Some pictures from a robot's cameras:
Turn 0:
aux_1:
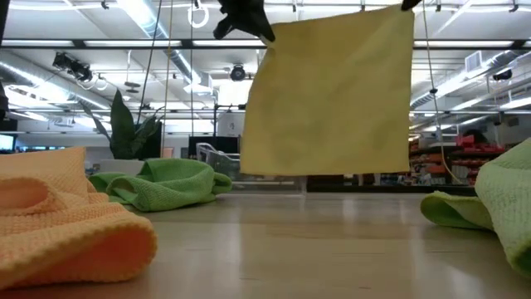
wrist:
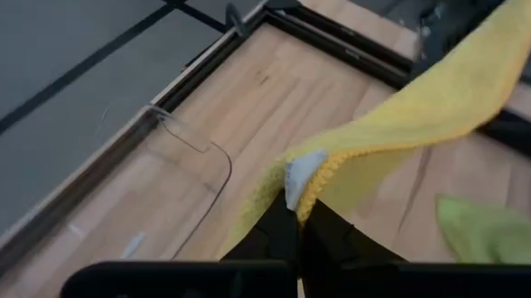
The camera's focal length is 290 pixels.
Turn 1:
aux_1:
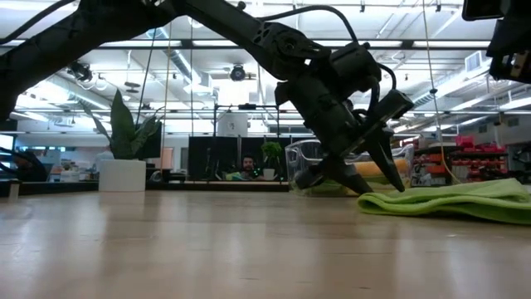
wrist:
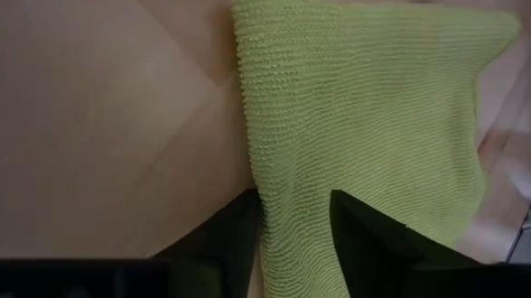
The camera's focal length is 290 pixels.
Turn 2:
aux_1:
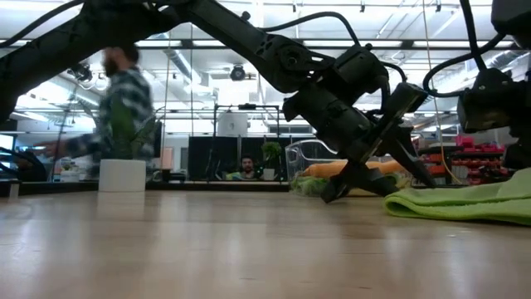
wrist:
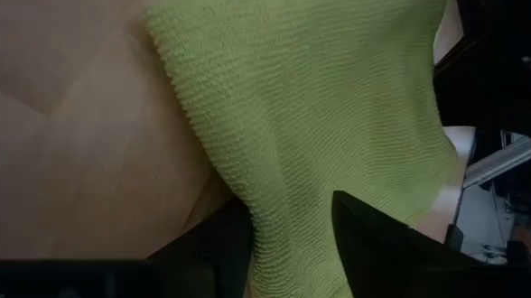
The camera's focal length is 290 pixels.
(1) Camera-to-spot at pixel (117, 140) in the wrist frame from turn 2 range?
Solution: The camera is 7.1 cm from the spot at pixel (117, 140) in the wrist frame from turn 2.
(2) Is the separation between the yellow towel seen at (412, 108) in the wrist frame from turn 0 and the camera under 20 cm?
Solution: yes
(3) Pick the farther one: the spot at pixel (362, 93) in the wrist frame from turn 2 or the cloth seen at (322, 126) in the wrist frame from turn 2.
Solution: It's the spot at pixel (362, 93) in the wrist frame from turn 2.
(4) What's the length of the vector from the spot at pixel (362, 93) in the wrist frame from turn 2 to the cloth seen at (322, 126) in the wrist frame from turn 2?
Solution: Approximately 3.9 cm.
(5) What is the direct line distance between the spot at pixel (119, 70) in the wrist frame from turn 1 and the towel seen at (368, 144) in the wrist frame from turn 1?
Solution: Somewhere around 10.6 cm.
